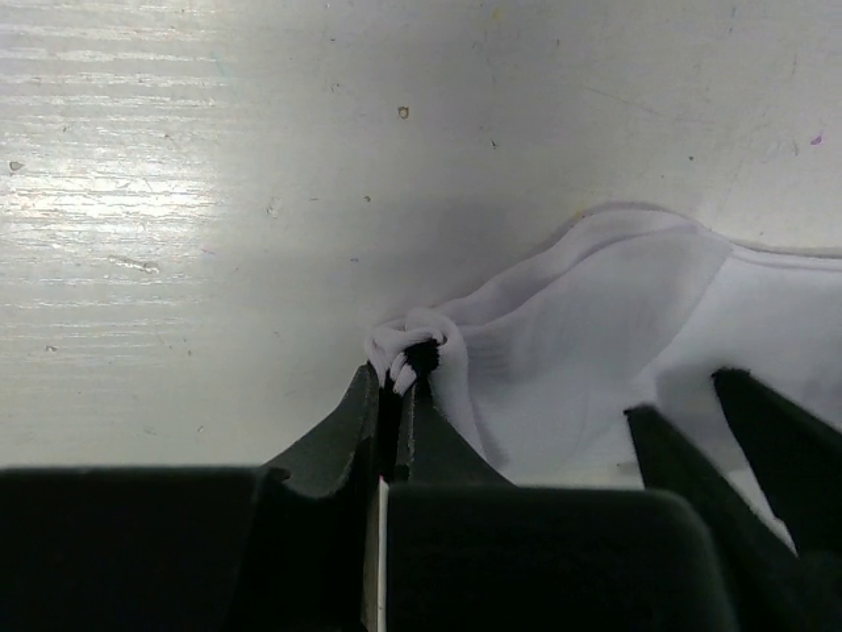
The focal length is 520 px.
How far must I push the gripper forward so the fingertips line up with the white fabric sock (centimeters)? 2.5 centimetres
Would the tool's pointing direction hit within 5 centimetres of the white fabric sock? Reply YES or NO. NO
